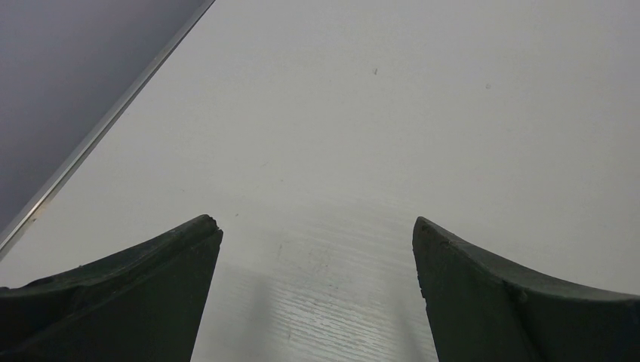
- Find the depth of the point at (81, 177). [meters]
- About 0.243 meters from the camera.
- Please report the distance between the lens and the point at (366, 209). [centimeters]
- Depth: 21.3 centimeters.
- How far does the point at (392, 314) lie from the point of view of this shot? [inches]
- The depth is 7.0 inches.
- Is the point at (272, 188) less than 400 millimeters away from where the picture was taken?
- Yep.
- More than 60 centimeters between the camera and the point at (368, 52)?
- Nope.
